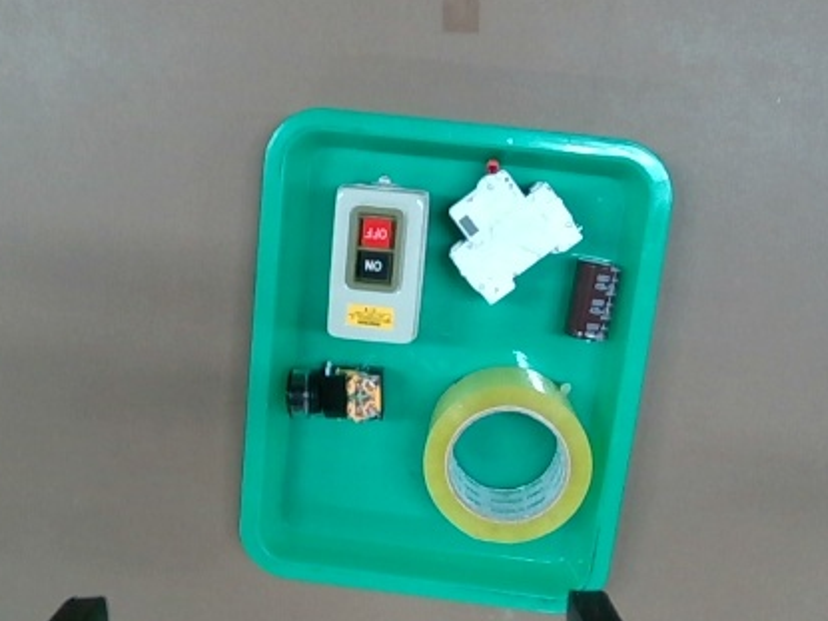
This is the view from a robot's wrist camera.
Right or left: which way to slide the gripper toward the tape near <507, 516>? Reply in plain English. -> Easy: right.
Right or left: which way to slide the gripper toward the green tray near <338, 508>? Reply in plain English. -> Easy: left.
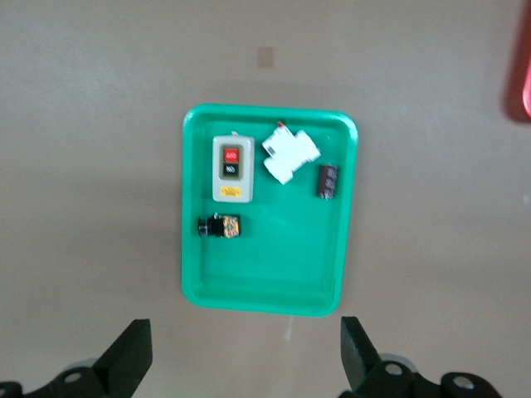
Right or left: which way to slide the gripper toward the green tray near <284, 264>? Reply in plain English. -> Easy: right.
